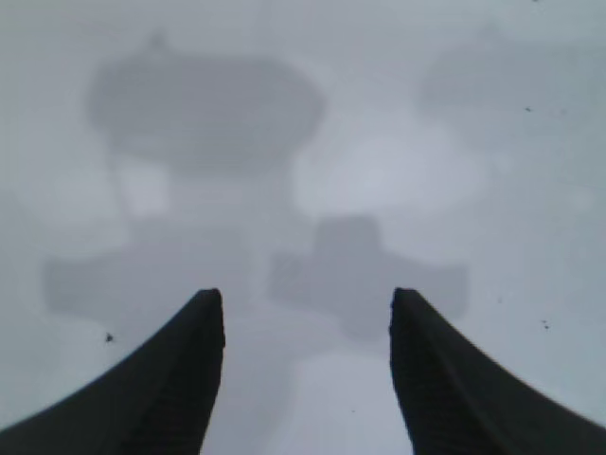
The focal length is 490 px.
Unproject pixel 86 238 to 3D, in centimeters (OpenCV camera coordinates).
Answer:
(-8.9, 0.9, 19.6)

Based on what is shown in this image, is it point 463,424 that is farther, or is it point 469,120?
point 469,120

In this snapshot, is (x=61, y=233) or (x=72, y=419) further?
(x=61, y=233)

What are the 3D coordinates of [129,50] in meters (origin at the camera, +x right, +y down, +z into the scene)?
(-0.068, -0.062, 0.186)

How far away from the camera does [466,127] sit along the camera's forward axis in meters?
0.194

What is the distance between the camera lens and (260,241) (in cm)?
19.8

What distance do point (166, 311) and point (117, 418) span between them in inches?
5.36

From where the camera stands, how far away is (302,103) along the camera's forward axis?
191 mm

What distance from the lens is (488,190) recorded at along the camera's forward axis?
0.198 m

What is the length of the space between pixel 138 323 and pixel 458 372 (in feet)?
0.499

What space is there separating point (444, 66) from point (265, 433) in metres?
0.167

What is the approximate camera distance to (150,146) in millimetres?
192

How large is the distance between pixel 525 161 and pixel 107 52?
0.550ft

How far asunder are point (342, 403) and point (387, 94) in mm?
129

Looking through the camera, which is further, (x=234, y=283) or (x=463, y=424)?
(x=234, y=283)

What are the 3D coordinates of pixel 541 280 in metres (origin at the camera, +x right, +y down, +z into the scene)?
(0.095, 0.027, 0.203)

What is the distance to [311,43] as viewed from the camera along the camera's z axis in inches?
7.40

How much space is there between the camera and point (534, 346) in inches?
8.11

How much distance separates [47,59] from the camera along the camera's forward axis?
0.610ft

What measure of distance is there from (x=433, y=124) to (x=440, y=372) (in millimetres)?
127

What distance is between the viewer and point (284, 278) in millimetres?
200
